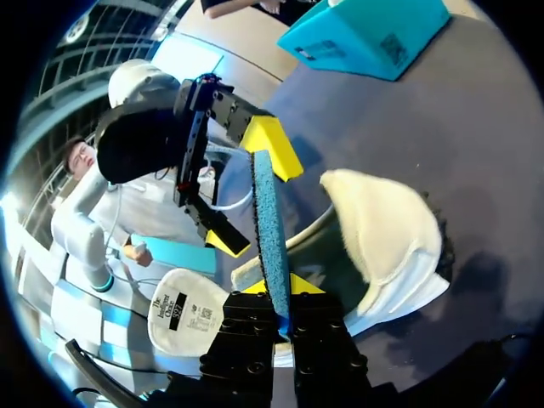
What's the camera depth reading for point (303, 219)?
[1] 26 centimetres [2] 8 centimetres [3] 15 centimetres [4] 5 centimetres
[1]
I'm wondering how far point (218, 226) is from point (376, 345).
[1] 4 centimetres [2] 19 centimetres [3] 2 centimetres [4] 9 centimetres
[2]
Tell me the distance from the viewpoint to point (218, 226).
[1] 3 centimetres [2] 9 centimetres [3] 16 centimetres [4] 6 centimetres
[3]
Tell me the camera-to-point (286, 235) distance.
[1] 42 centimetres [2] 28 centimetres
[2]
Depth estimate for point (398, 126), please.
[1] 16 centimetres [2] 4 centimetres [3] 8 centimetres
[1]
